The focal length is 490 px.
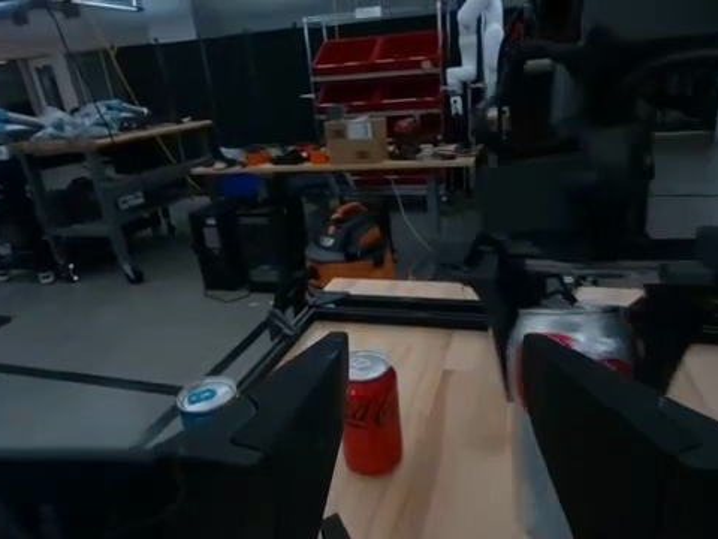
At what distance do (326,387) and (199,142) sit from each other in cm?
431.5

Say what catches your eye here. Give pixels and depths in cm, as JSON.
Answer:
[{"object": "red can", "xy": [371, 412], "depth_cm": 47.0}]

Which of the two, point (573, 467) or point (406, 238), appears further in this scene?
point (406, 238)

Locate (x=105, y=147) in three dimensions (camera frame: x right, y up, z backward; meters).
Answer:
(-1.629, 0.786, -3.240)

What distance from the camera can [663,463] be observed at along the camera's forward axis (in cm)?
5.7

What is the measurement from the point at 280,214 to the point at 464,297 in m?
2.361

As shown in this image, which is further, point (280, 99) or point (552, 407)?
point (280, 99)

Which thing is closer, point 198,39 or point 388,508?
point 388,508

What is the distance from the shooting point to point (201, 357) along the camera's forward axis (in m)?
2.458

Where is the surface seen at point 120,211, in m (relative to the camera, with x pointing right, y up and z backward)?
(-1.698, 0.411, -3.585)

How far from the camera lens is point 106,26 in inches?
176.90

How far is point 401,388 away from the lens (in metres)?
0.651

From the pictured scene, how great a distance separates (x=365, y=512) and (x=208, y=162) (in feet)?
10.686

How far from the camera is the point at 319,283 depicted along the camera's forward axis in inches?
93.63

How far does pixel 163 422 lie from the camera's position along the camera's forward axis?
6.518 ft

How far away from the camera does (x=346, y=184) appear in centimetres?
369.8

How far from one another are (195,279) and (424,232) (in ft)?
5.381

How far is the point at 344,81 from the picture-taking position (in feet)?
12.352
